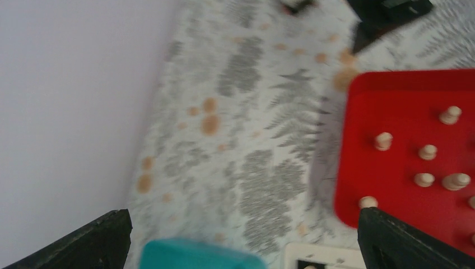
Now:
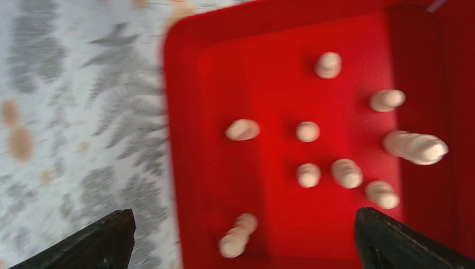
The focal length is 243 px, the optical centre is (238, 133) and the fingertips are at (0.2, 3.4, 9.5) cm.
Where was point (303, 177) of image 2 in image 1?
[419, 181]
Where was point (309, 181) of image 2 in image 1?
[423, 184]
